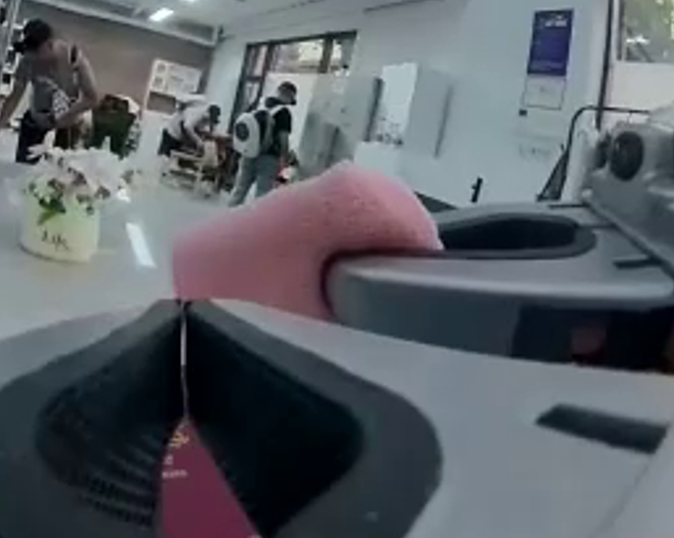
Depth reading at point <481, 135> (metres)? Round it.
3.1 metres from the camera.
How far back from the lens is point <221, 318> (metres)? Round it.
Its depth is about 0.1 metres.
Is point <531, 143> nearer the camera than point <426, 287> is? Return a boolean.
False
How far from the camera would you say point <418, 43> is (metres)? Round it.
3.4 metres or so.
